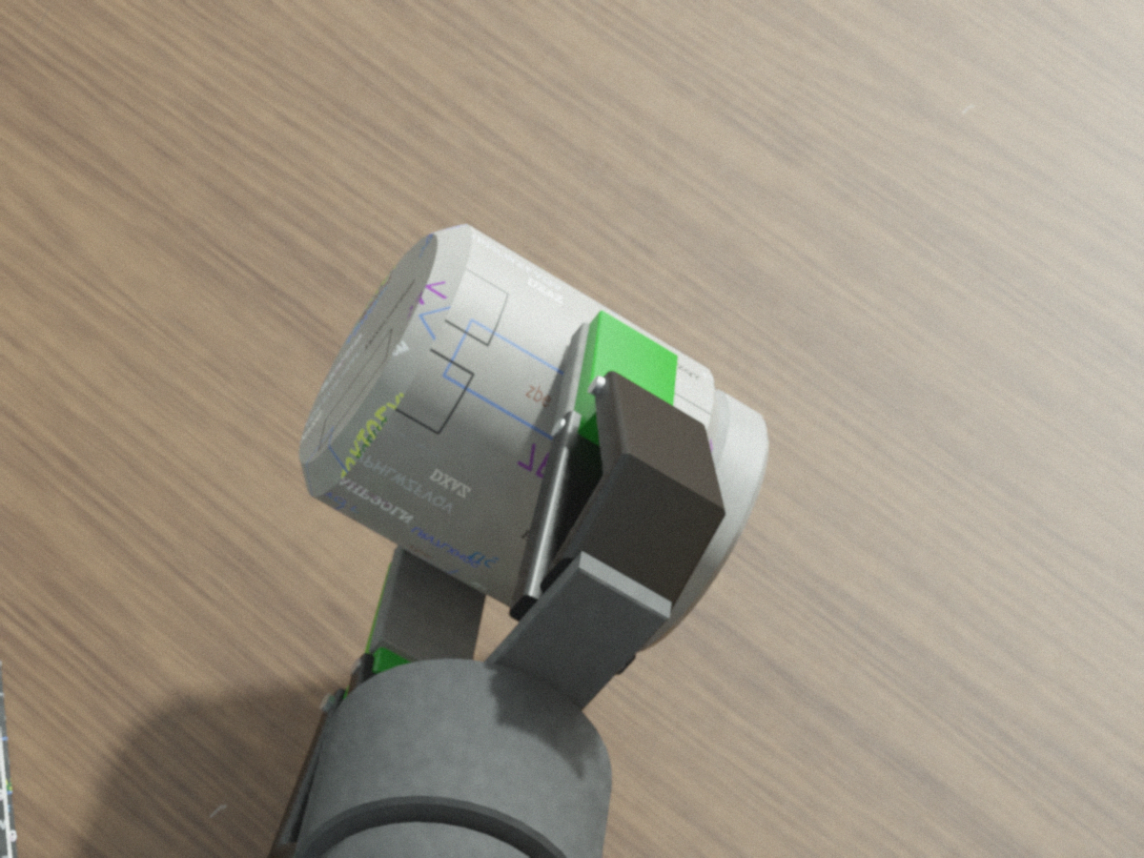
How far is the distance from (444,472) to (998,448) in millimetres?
204

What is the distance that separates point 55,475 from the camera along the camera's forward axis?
2.588ft

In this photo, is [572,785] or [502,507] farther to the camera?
[502,507]

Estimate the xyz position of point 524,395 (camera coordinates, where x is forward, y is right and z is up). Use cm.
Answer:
(66.5, -1.1, 0.8)

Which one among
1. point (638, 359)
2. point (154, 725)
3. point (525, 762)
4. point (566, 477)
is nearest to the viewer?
point (525, 762)

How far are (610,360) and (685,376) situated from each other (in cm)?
4.3

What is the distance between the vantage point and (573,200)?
33.47 inches

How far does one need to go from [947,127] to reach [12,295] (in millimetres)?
287

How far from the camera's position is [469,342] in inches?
26.05

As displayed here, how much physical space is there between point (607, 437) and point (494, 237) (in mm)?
250

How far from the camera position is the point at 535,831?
565mm

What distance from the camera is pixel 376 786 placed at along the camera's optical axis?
568 millimetres

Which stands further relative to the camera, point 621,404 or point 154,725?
point 154,725

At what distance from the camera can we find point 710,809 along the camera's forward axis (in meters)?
0.735

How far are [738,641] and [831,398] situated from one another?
0.086 meters

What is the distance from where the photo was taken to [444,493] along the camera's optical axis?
66.8cm

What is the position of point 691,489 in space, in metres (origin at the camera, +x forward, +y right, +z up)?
(0.589, 0.025, -0.013)

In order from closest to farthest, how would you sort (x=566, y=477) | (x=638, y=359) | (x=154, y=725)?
(x=566, y=477), (x=638, y=359), (x=154, y=725)

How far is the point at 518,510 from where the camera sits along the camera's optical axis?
0.670 metres

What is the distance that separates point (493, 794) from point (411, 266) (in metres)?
0.175

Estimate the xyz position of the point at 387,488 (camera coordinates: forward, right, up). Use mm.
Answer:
(670, -44, -14)

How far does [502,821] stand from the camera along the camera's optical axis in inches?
22.16
